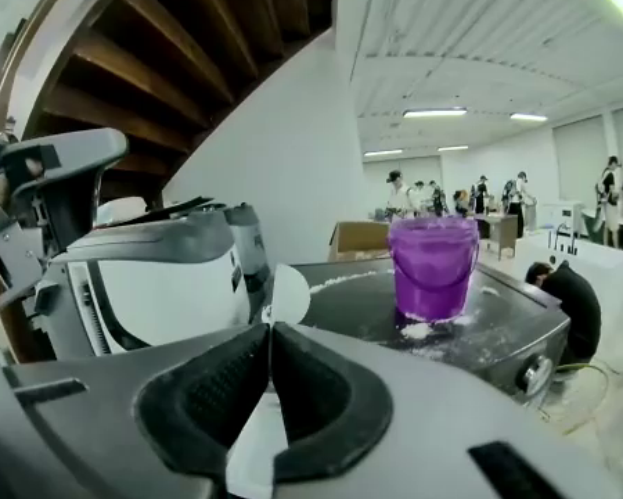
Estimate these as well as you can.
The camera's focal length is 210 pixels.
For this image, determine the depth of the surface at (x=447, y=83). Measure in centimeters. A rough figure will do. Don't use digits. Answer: Two hundred thirty-two centimetres.
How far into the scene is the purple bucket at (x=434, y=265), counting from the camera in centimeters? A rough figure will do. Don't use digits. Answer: Thirty-three centimetres.
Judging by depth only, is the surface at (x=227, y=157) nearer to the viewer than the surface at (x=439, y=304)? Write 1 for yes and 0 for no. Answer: 0
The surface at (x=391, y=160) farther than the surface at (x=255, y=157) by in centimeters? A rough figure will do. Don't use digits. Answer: Two hundred eighty-nine centimetres.
